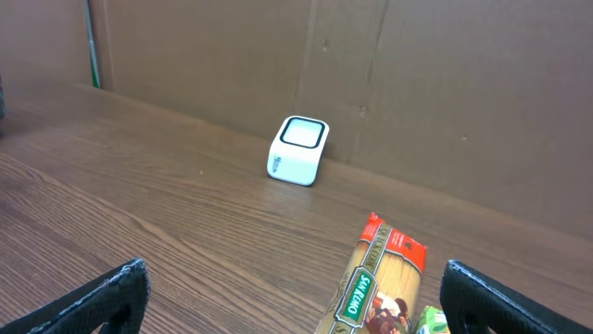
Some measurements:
[request] Does the point at x=159, y=294 appear deeper in the image than the point at x=474, y=155? Reply YES or NO.
[reply] NO
[request] Can you tell me which is farther away, the point at x=95, y=18 or the point at x=50, y=278? Tell me briefly.
[reply] The point at x=95, y=18.
[request] Estimate, in the real 3D scene, the distance from the point at x=96, y=129 to the point at x=474, y=155. Tell me briefly.
[reply] Roughly 0.752 m in a straight line.
[request] The point at x=27, y=260 or the point at x=96, y=129: which one is nearer the camera? Tell me briefly.
[reply] The point at x=27, y=260 is nearer.
[request] What's the depth to the point at x=364, y=243? Tell me briefly.
[reply] I'd say 0.355 m.
[request] Determine the distance from the point at x=50, y=278 to the point at x=364, y=243. Tell me briefly.
[reply] 0.330 m or so.
